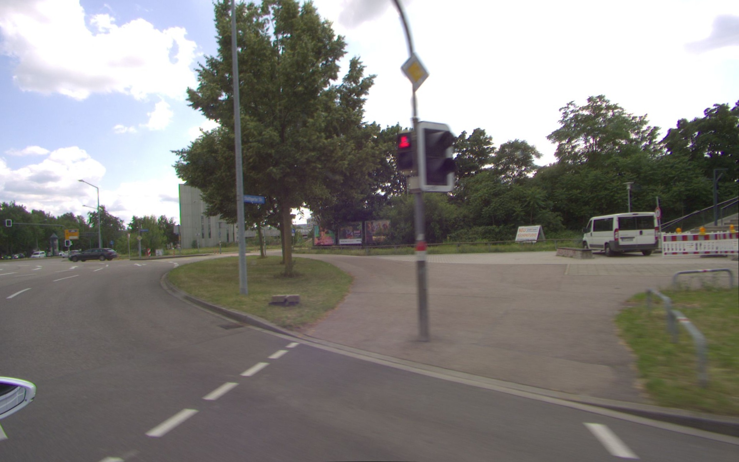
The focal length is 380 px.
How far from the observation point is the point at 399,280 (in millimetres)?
13639

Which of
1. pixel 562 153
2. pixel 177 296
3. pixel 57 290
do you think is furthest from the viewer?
pixel 562 153

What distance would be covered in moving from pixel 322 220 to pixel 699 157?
4187cm

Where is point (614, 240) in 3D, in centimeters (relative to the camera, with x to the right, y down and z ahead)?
(1259, 13, 1948)

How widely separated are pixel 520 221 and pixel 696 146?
1716 cm

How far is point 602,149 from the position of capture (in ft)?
134

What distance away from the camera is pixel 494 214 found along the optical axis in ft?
140

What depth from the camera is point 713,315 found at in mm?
6124

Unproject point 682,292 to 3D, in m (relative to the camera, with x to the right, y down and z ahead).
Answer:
(6.91, 1.14, 8.34)

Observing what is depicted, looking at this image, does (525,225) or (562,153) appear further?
(562,153)

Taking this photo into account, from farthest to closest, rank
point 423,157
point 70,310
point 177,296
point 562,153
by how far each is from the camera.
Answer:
point 562,153 → point 177,296 → point 70,310 → point 423,157

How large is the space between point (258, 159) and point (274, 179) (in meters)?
2.91

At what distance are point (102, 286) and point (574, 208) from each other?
136 feet

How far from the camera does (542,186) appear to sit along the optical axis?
41562 mm

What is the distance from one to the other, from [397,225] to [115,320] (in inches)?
1419

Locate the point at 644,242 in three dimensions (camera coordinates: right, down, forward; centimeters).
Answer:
(1389, 20, 1909)

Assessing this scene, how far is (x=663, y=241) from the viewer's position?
20.6 metres

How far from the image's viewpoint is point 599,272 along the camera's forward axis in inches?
517

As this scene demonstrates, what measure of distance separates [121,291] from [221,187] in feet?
21.0

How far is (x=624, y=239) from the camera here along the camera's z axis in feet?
62.8

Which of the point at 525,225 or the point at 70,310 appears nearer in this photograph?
the point at 70,310

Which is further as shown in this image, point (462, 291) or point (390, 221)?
point (390, 221)

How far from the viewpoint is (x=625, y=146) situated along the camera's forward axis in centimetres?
4005
